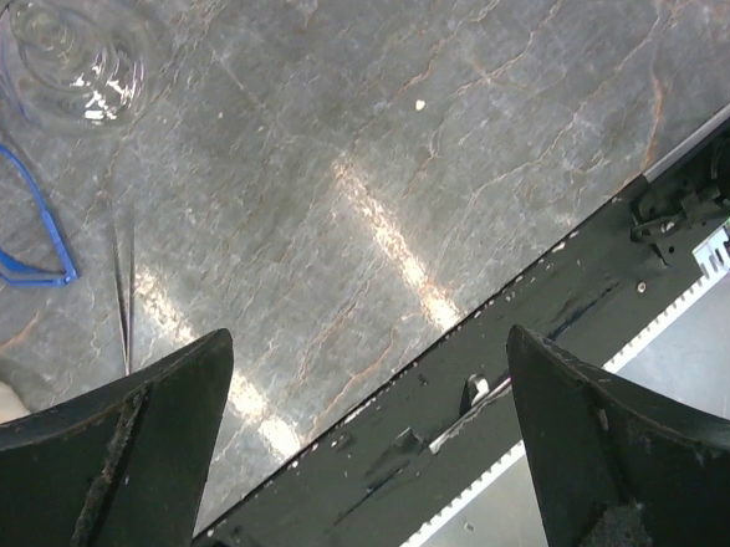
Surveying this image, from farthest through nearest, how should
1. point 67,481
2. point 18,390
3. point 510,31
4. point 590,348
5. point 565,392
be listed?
point 590,348 > point 510,31 > point 18,390 > point 565,392 > point 67,481

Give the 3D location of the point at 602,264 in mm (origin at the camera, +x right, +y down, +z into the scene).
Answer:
(197, -8, 398)

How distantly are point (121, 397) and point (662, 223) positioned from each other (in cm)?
42.7

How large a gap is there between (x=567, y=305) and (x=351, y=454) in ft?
0.688

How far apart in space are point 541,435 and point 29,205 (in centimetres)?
31.2

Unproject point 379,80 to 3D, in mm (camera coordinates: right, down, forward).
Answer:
(10, -133, 337)

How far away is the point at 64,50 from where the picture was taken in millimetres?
287

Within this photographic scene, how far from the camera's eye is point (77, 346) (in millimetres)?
310

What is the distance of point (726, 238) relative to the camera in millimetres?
430

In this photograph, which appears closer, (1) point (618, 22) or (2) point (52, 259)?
(2) point (52, 259)

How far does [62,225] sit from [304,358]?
0.572 feet

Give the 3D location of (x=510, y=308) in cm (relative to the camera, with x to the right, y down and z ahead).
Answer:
(11.5, 2.8, 38.2)

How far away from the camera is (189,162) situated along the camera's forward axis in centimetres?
31.3

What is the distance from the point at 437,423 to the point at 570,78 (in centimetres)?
28.6

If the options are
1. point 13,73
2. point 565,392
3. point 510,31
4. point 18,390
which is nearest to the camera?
point 565,392

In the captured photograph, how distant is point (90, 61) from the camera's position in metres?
0.292

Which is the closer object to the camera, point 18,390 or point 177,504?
point 177,504

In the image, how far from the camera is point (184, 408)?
4.38 inches

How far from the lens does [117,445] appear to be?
8.3 cm

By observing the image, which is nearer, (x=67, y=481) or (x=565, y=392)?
(x=67, y=481)

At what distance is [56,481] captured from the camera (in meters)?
0.067

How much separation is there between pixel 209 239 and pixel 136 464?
247mm

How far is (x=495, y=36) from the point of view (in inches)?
13.92
